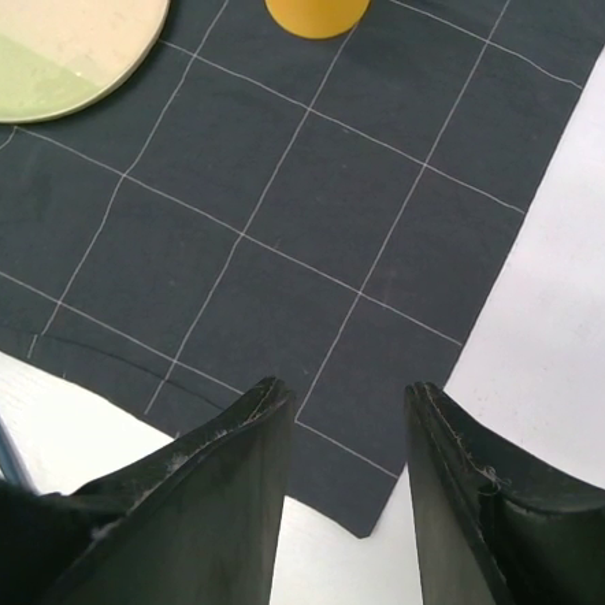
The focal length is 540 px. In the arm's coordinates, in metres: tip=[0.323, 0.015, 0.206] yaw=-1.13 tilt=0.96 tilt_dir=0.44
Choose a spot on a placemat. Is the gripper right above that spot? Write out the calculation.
Placemat: at (285, 206)
Spot straight below the gripper: (354, 382)
Offset right in the image: about -0.047 m
Offset up in the image: about 0.117 m
Image right, in the arm's axes = (cos(yaw), sin(yaw)) = (cos(-1.13), sin(-1.13)) = (0.427, -0.904)
Image up, in the arm's axes = (-sin(yaw), cos(yaw)) = (0.904, 0.427)
Move = offset right * image right + offset up * image up = -0.047 * (0.427, -0.904) + 0.117 * (0.904, 0.427) = (0.086, 0.092) m
Target = tip + move = (0.323, 0.015) + (0.086, 0.092) = (0.409, 0.107) m
Distance to move = sqrt(0.086^2 + 0.092^2) = 0.126 m
Lined up (within 0.02 m)? 0.126 >= 0.02, so no
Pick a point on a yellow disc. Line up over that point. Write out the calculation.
Yellow disc: at (312, 19)
Spot straight below the gripper: (354, 382)
Offset right in the image: about -0.030 m
Offset up in the image: about 0.248 m
Image right, in the arm's axes = (cos(yaw), sin(yaw)) = (cos(-1.13), sin(-1.13)) = (0.427, -0.904)
Image up, in the arm's axes = (-sin(yaw), cos(yaw)) = (0.904, 0.427)
Move = offset right * image right + offset up * image up = -0.030 * (0.427, -0.904) + 0.248 * (0.904, 0.427) = (0.211, 0.133) m
Target = tip + move = (0.323, 0.015) + (0.211, 0.133) = (0.534, 0.148) m
Distance to move = sqrt(0.211^2 + 0.133^2) = 0.249 m
Lined up before moving (within 0.02 m)? 0.249 >= 0.02, so no
